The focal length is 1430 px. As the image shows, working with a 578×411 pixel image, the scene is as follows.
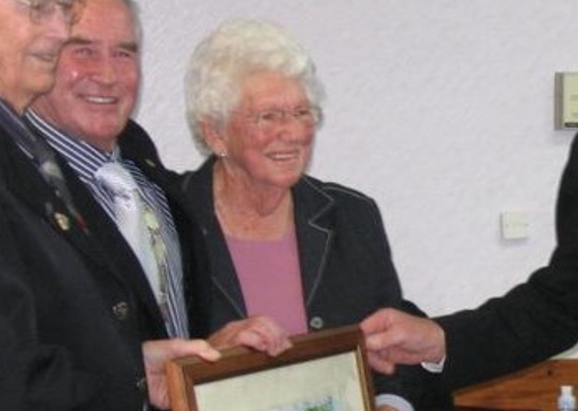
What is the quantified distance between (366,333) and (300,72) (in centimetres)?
61

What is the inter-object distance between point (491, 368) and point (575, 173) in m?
0.54

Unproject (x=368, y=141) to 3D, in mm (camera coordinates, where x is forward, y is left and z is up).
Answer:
(5235, -290, 233)

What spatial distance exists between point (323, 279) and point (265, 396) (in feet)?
1.74

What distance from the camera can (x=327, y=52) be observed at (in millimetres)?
5142

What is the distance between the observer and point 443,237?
533 cm

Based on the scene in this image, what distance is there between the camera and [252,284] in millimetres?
3162

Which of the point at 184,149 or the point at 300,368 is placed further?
the point at 184,149

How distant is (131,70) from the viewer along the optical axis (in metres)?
3.01

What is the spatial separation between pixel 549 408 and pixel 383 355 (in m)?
2.47

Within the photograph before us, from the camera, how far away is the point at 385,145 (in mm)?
5243

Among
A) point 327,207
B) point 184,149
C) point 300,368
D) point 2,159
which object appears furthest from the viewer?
point 184,149

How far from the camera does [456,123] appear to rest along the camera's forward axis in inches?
209

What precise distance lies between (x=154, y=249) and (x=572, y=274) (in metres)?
1.21

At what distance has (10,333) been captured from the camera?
85.6 inches

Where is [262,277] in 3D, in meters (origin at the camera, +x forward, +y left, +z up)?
(3.17, 0.06, -0.16)

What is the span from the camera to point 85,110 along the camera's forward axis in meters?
2.92

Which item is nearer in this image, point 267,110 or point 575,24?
point 267,110

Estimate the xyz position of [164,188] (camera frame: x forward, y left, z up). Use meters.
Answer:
(2.98, 0.26, 0.04)

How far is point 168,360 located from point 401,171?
287 cm

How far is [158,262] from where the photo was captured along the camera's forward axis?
2.80 meters

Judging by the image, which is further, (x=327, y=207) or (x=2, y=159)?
(x=327, y=207)

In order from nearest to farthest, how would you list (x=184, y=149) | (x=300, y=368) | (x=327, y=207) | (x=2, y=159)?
(x=2, y=159)
(x=300, y=368)
(x=327, y=207)
(x=184, y=149)
